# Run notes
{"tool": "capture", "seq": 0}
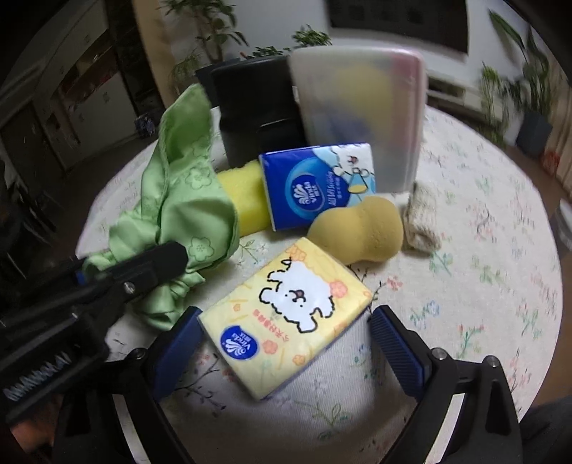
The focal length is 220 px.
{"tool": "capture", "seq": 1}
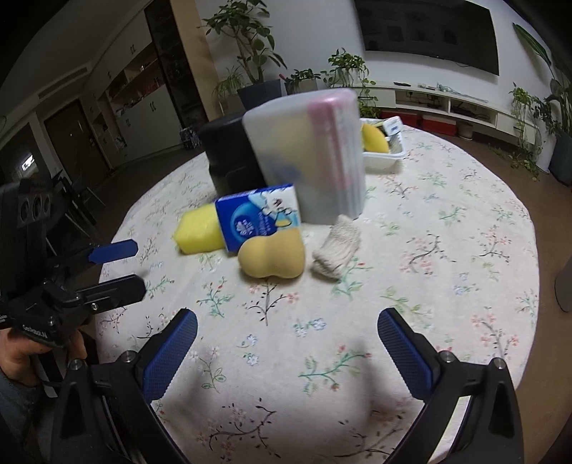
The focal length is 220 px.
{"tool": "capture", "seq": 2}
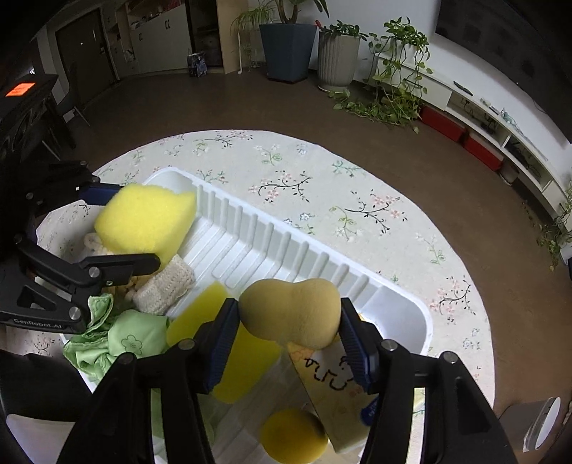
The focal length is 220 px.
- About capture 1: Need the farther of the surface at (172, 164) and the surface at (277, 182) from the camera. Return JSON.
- {"estimate": "surface at (172, 164)"}
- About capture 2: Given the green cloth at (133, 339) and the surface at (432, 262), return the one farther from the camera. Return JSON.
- {"estimate": "surface at (432, 262)"}
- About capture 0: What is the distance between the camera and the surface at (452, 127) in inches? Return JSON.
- {"estimate_in": 10}
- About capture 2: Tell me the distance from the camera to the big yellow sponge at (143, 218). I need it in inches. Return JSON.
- {"estimate_in": 5}
